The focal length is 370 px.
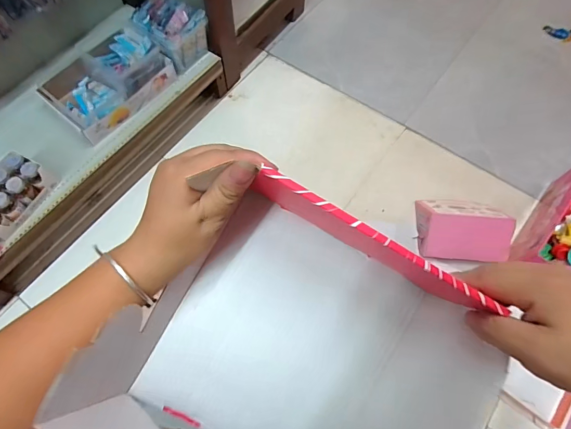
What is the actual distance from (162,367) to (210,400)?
4.8 centimetres

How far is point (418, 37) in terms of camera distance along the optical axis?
5.002 feet

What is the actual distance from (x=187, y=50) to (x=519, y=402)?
133.5cm

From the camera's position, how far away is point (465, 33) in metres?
1.547

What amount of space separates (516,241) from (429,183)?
0.997ft

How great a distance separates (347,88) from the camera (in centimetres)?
133.6

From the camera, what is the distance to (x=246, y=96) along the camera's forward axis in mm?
1360

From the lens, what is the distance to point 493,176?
1.237 meters

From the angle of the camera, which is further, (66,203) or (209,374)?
(66,203)

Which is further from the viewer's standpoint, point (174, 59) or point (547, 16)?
point (547, 16)

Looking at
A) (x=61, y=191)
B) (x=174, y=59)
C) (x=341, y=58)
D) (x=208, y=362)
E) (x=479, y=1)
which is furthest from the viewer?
(x=479, y=1)

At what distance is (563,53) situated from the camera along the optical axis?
1.560 meters

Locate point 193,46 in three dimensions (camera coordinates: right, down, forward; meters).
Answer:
(-0.286, -0.514, 1.122)

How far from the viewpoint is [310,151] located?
1.105 m

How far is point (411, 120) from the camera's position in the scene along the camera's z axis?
4.296ft

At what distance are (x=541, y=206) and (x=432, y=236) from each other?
417 millimetres

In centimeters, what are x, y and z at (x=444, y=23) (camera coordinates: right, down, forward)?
(64.3, -77.6, 154.8)

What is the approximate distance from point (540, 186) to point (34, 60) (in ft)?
5.382

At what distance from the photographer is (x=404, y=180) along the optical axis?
1.247 m

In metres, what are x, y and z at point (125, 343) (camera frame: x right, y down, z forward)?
(-0.108, 0.087, 0.239)

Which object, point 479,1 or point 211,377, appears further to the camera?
point 479,1

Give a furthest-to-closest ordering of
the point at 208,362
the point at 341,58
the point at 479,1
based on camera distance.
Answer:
the point at 479,1, the point at 341,58, the point at 208,362

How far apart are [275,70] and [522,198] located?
944 mm
